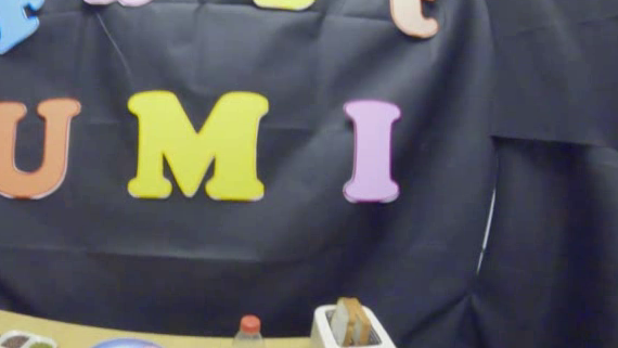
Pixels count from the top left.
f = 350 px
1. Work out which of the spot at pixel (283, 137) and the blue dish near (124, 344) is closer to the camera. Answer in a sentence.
Between the spot at pixel (283, 137) and the blue dish near (124, 344), the one more in the foreground is the blue dish near (124, 344).
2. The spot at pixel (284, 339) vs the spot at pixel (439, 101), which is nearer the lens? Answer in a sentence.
Looking at the spot at pixel (284, 339) and the spot at pixel (439, 101), what sits nearer the lens is the spot at pixel (284, 339).
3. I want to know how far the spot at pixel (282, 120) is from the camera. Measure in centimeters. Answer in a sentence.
The camera sees the spot at pixel (282, 120) at a depth of 86 cm.
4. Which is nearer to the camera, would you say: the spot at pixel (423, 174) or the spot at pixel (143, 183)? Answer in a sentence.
In the depth comparison of the spot at pixel (423, 174) and the spot at pixel (143, 183), the closer one is the spot at pixel (143, 183).
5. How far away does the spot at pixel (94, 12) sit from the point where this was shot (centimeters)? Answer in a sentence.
The spot at pixel (94, 12) appears at a camera distance of 72 cm.
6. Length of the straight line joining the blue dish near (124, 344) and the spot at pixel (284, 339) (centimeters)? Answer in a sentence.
The distance from the blue dish near (124, 344) to the spot at pixel (284, 339) is 39 cm.
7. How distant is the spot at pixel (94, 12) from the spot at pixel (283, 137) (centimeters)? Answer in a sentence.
The straight-line distance between the spot at pixel (283, 137) and the spot at pixel (94, 12) is 66 cm.
